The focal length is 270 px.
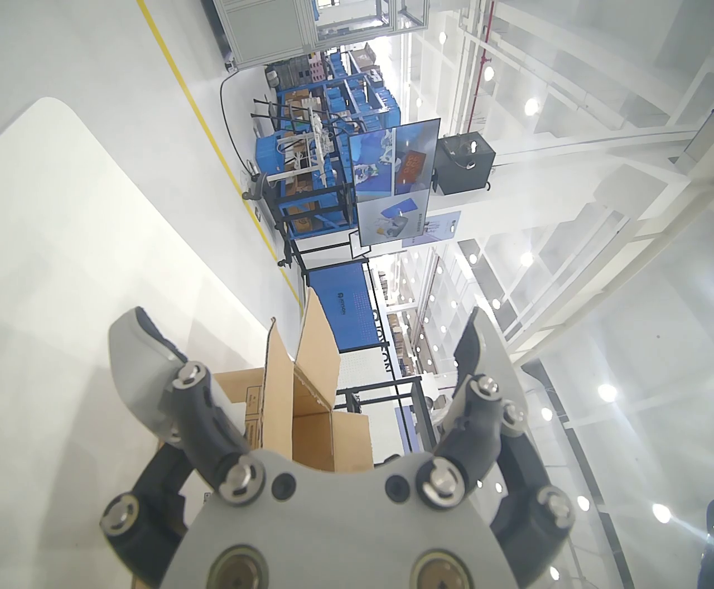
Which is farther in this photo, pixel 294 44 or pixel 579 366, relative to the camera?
pixel 579 366

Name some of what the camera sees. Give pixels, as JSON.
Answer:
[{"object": "box", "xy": [312, 385]}]

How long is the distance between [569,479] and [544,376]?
166.6 cm

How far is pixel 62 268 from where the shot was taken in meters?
0.207

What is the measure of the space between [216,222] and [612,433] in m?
5.643

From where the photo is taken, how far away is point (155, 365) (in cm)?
8.7

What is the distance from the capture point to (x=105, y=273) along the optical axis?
9.89 inches

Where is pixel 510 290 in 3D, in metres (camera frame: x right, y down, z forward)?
(3.119, -0.166, 4.856)

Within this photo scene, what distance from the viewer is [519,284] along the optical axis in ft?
15.609

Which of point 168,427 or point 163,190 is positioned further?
point 163,190

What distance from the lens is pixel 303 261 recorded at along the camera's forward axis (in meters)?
4.241

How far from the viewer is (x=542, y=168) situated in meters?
3.507

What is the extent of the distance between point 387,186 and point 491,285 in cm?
351.7

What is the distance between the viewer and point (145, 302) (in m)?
0.300

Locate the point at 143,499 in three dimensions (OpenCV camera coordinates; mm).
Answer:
(-52, 53, 65)

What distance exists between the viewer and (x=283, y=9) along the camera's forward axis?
2.370 metres

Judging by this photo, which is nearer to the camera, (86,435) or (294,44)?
(86,435)

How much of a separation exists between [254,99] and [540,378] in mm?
6364
